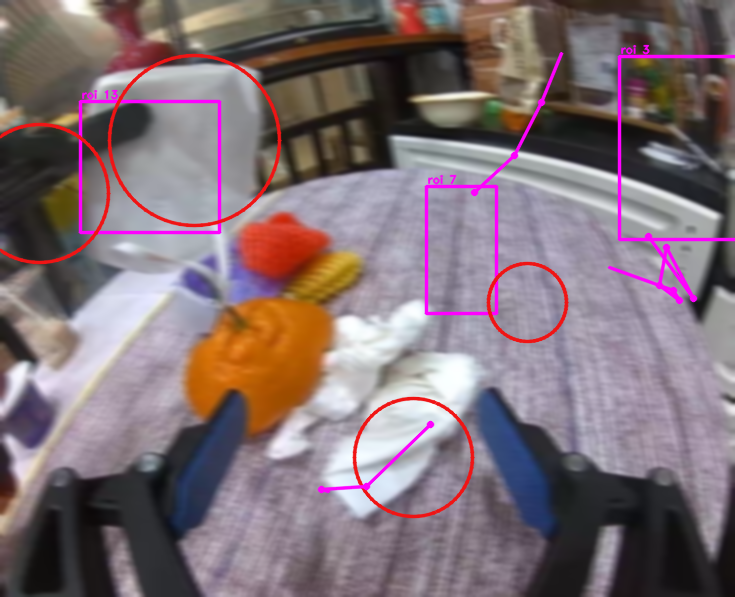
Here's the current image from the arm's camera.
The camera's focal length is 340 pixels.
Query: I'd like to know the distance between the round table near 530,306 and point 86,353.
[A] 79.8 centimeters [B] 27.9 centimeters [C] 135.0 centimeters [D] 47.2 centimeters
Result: D
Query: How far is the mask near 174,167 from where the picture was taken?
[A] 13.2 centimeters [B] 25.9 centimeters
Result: A
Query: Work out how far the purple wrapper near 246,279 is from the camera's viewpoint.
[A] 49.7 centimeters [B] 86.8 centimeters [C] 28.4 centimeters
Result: C
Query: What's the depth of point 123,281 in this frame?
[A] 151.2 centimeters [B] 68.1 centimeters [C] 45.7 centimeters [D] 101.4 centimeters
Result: C
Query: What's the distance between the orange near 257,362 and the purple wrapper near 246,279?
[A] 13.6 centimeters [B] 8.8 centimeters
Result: A
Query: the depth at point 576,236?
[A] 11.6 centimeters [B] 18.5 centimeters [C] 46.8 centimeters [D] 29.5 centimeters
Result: D
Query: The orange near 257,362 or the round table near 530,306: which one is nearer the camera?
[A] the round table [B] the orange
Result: B
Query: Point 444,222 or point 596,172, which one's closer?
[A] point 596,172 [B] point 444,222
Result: B
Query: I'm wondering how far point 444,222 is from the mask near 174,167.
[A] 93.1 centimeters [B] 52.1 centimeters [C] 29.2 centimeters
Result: C
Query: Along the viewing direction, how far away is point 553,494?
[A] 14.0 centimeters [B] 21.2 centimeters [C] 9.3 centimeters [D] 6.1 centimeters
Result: D
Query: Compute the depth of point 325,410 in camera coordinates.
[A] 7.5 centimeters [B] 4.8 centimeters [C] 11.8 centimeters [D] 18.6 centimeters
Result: D
